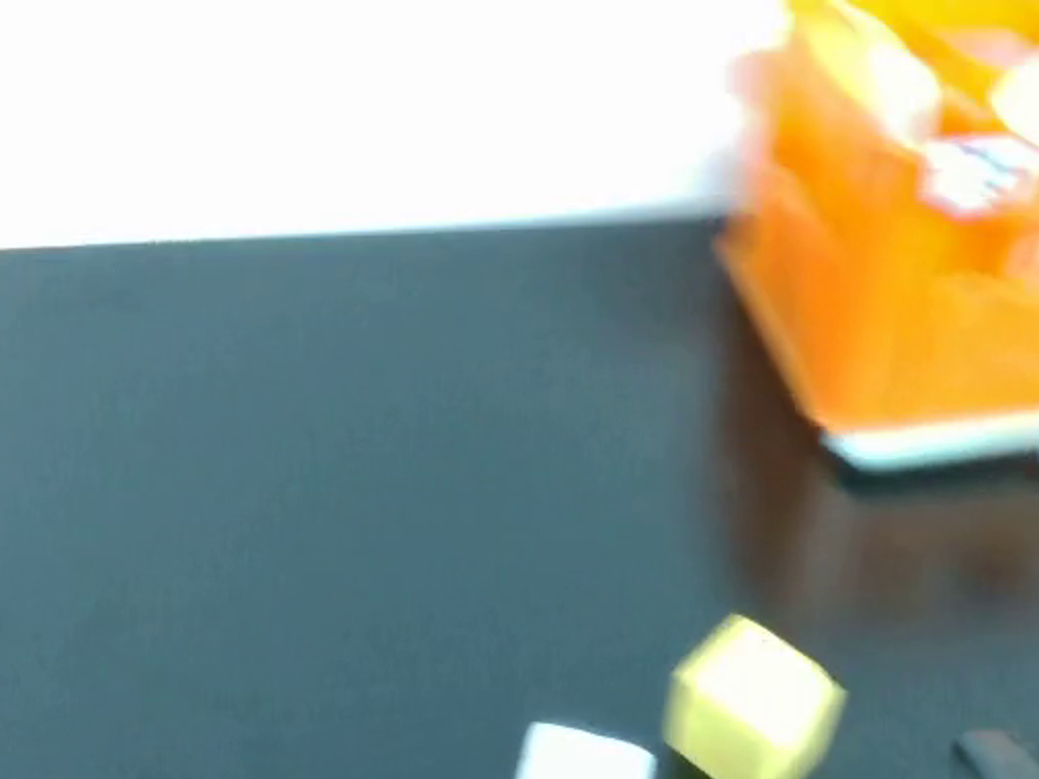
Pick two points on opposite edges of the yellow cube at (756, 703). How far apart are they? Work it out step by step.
Real size ~ 4.8 cm
Edges: (704, 772), (796, 652)
Apparent size = sqrt((796 - 704)**2 + (772 - 652)**2) = 151 px
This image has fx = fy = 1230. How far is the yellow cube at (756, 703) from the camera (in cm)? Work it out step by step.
Depth = focal length * real size / apparent size = 1230 * 4.8 / 151 = 39.1 cm
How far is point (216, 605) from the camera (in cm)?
43.1
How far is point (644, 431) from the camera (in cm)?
51.3
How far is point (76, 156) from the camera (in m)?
0.552
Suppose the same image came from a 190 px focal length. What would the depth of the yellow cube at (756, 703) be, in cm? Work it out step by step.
Depth = focal length * real size / apparent size = 190 * 4.8 / 151 = 6.0 cm
